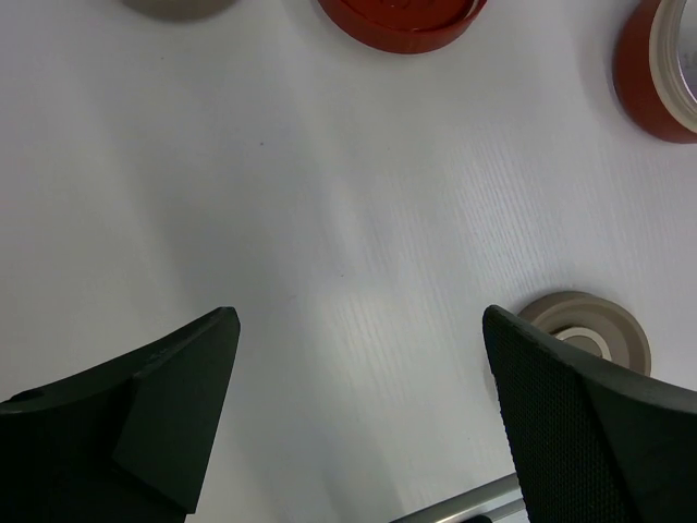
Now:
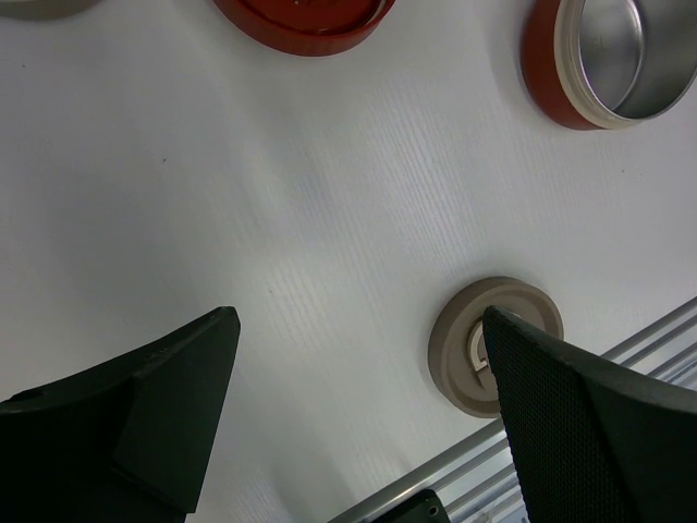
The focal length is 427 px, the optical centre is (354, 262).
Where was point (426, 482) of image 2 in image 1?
[483, 506]
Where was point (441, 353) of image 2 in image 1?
hidden
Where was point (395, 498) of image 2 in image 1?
[444, 519]
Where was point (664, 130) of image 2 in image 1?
out of view
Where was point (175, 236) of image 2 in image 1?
[262, 213]
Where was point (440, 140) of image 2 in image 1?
[522, 144]
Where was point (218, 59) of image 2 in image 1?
[319, 57]
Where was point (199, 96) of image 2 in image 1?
[299, 88]
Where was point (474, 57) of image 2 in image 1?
[563, 66]
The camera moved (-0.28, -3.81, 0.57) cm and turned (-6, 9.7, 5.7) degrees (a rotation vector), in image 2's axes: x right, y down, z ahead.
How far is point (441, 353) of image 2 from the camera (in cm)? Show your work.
Match in image 1: hidden, so can't triangulate
Depth by eye ≈ 32.1 cm
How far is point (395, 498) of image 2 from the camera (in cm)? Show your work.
Match in image 1: (444, 519)
Lens distortion: small
Without the rotation = (444, 519) rotated by (6, -9.7, -5.7) degrees = (389, 450)
Parallax in y = 450 − 498 = -48 px
Pixels from centre = 450 − 262 = 188 px
Depth = (focal length × move down − pixels from centre × move ahead) ÷ parallax = (427 × (-3.81) − 188 × 0.57) ÷ (-48) = (-1626.87 − 107.16) ÷ (-48) = -1734.03 ÷ (-48) = 36.1 cm
